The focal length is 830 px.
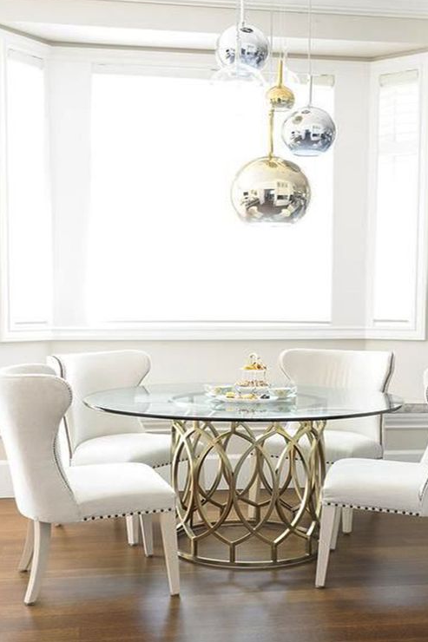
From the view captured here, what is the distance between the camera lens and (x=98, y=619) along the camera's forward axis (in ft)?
9.67

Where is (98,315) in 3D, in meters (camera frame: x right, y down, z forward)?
(-0.72, -0.03, 5.17)

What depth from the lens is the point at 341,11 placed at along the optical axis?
194 inches

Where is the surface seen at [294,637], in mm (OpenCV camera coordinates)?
(275, 1077, 2801)

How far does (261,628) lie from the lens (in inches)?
113

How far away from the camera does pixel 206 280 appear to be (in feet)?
17.3

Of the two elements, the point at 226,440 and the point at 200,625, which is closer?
the point at 200,625

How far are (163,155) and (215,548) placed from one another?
2532 mm

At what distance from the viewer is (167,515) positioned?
10.4 ft

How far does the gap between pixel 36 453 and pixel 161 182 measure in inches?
102

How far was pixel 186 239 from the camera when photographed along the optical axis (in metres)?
5.23

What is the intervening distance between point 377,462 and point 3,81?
2.97 meters

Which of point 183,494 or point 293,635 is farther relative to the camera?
point 183,494

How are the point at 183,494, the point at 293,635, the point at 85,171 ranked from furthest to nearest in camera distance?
the point at 85,171, the point at 183,494, the point at 293,635

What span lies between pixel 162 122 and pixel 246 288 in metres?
1.16

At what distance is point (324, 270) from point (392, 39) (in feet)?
4.77

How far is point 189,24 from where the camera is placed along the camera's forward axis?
15.8 ft

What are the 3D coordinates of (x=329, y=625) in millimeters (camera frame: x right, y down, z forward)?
(406, 1074, 2896)

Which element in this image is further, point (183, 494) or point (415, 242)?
point (415, 242)

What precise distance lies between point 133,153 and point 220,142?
0.55 m

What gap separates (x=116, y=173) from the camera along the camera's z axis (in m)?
5.15

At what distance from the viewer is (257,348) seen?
5216 mm

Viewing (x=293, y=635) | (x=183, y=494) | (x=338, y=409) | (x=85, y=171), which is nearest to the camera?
(x=293, y=635)
